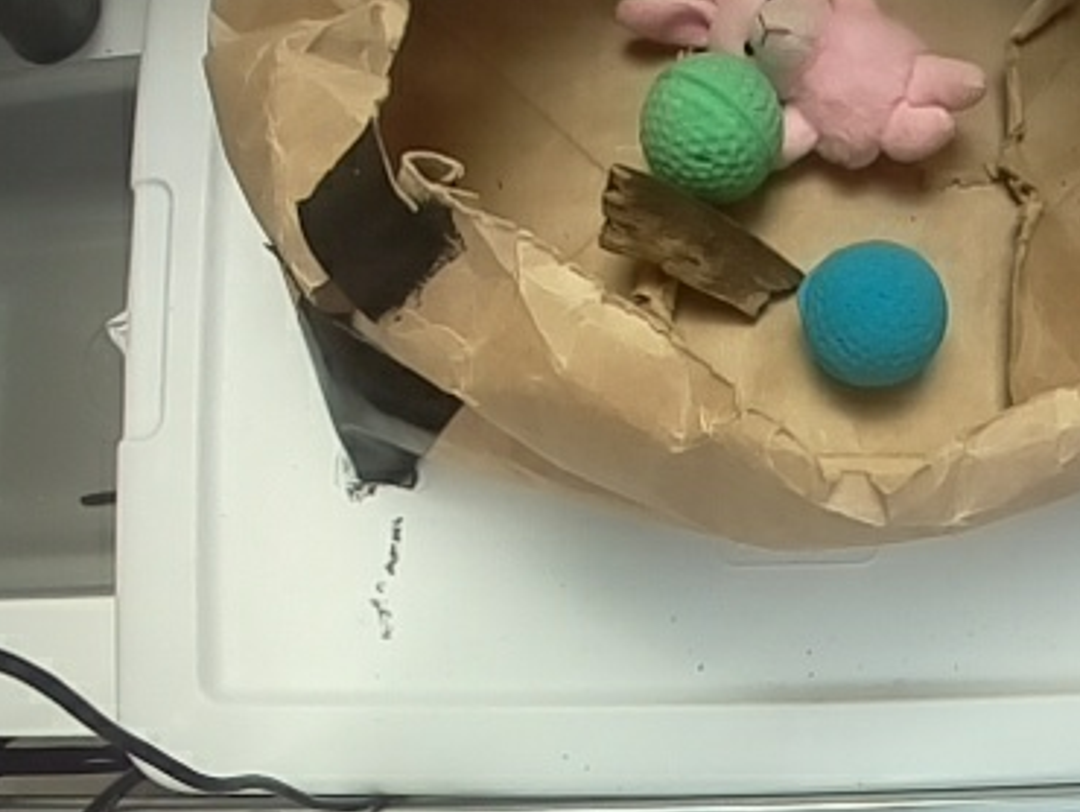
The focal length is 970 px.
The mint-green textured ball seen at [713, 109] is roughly 36 millimeters across.
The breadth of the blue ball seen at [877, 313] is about 39 millimeters.
